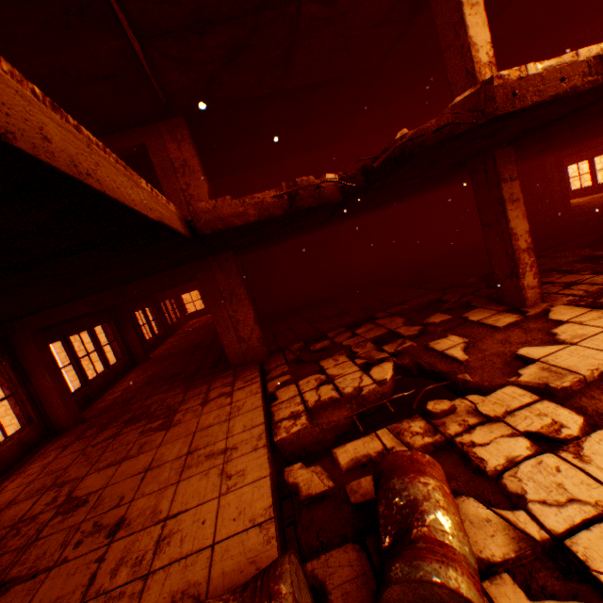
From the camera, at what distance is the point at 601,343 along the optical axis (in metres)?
3.62

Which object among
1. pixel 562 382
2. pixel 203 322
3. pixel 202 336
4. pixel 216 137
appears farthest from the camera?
pixel 203 322

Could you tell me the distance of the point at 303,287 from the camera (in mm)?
12453

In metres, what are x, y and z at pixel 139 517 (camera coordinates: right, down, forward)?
(-1.72, 2.30, 3.21)

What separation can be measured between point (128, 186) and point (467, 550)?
112 inches

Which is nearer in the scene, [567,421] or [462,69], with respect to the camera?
[567,421]

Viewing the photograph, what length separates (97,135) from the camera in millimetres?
6168

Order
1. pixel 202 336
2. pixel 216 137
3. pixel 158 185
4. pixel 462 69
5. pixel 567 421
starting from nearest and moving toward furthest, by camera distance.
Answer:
pixel 567 421, pixel 462 69, pixel 216 137, pixel 158 185, pixel 202 336

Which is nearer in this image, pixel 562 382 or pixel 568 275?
pixel 562 382

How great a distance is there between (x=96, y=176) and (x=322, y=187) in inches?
108

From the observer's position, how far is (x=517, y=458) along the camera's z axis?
8.28 ft

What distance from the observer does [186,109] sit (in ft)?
20.7

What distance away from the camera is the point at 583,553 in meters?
1.79

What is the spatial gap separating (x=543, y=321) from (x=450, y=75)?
4345 millimetres

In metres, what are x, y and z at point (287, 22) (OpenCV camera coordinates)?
(-0.22, -4.56, 4.92)

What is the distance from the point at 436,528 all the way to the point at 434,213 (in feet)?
44.2

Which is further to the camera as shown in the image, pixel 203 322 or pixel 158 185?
pixel 203 322

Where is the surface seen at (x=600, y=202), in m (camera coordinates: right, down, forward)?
(13.43, -4.46, 13.53)

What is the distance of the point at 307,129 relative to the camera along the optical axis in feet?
31.1

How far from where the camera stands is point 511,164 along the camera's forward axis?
4953mm

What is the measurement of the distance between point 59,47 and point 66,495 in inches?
237

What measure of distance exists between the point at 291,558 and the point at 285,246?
36.3ft

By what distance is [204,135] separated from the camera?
7656 mm
